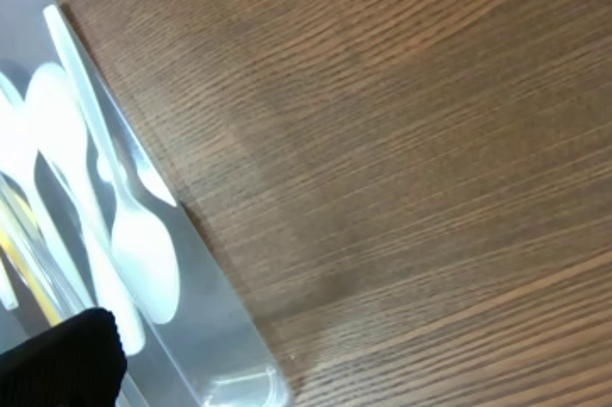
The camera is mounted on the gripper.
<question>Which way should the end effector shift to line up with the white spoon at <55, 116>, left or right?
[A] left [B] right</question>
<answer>A</answer>
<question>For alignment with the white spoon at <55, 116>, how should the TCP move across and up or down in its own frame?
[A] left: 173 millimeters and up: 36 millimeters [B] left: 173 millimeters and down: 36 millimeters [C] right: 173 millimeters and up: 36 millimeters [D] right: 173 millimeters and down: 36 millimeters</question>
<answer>B</answer>
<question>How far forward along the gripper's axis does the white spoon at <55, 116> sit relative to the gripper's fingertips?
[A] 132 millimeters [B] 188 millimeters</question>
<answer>B</answer>
